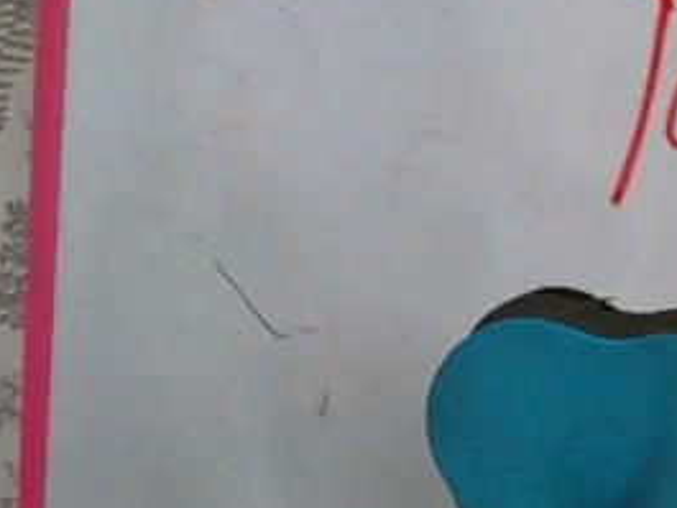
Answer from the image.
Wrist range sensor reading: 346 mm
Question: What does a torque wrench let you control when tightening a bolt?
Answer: It lets you control how much turning force is applied to the bolt.

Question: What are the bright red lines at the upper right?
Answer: Marker pen strokes

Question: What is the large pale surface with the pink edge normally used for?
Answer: It is normally used for writing or drawing with markers that can be wiped off.

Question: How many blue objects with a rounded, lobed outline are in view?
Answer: Just one

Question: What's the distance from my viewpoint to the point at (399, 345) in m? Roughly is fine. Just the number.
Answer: 0.21

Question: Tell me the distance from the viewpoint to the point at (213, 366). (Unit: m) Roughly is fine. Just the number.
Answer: 0.22

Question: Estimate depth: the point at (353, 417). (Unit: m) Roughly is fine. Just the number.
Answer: 0.21

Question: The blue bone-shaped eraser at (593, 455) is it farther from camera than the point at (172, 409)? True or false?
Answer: false

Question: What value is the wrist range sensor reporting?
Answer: The wrist range sensor is reporting 346 mm.

